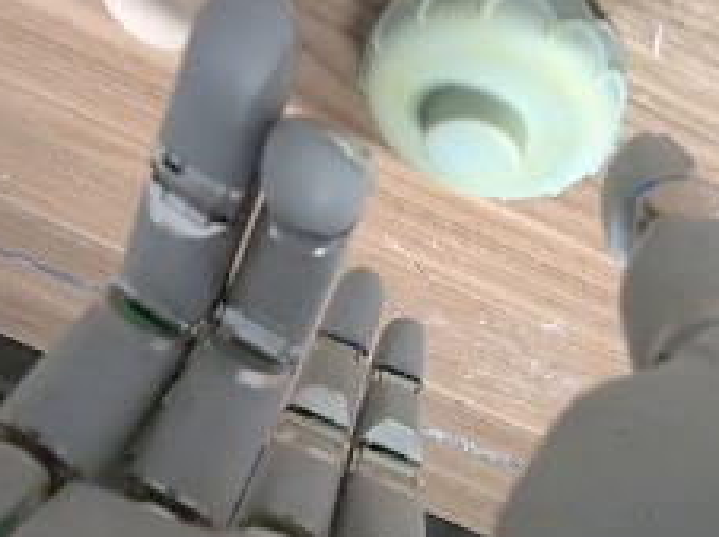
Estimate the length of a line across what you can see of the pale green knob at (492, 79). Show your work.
Actual size ≈ 6.1 cm
Edges: (364, 47), (623, 112)
Apparent size = √((623 - 364)² + (112 - 47)²) = 267 px
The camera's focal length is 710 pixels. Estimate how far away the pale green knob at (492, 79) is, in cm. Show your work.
Distance from the camera = focal length × actual size / apparent size = 710 × 6.1 / 267 = 16.2 cm
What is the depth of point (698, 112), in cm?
17.2
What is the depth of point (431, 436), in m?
0.480
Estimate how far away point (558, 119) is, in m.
0.164
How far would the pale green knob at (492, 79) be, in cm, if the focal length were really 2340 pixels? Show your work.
Distance from the camera = focal length × actual size / apparent size = 2340 × 6.1 / 267 = 53.5 cm
